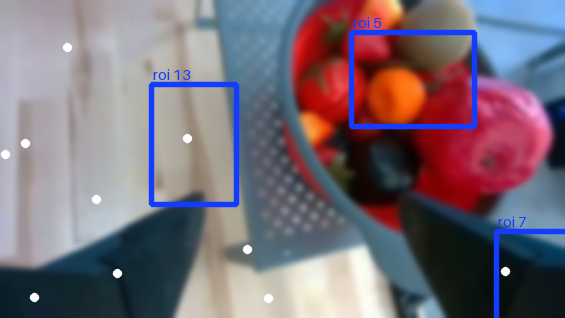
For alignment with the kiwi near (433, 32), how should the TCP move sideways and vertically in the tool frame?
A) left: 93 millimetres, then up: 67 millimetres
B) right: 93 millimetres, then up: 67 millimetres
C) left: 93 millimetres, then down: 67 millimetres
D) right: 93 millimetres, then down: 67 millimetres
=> B
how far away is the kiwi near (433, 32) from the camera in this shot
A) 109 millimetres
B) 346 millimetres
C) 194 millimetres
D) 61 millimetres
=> C
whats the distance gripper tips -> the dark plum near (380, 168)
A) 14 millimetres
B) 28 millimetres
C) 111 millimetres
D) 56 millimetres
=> C
